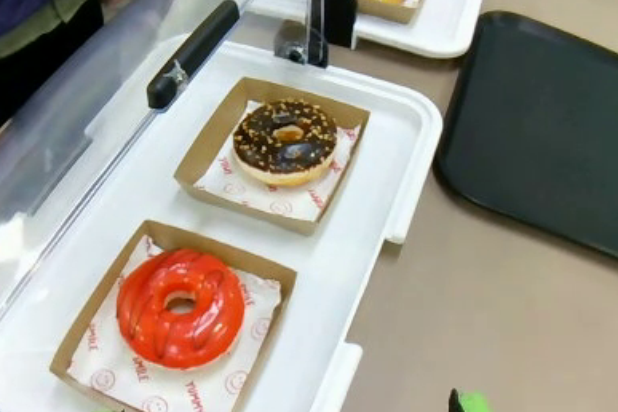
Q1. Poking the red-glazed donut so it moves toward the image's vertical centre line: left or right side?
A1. Left.

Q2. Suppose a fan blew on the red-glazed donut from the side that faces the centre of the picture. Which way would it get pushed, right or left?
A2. Left.

